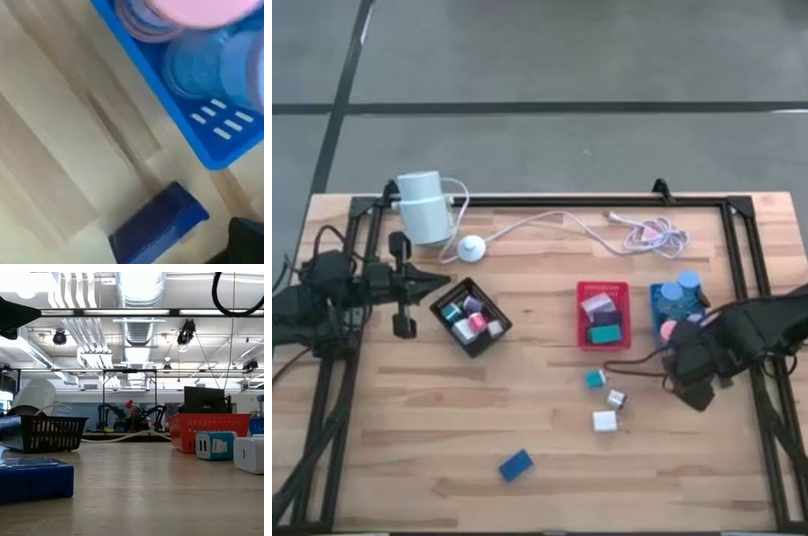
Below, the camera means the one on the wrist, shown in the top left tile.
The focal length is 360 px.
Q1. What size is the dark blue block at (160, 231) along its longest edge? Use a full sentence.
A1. The estimate for the length of the dark blue block at (160, 231) is 63 millimeters.

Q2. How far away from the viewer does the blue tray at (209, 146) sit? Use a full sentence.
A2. The blue tray at (209, 146) appears at a camera distance of 185 millimeters.

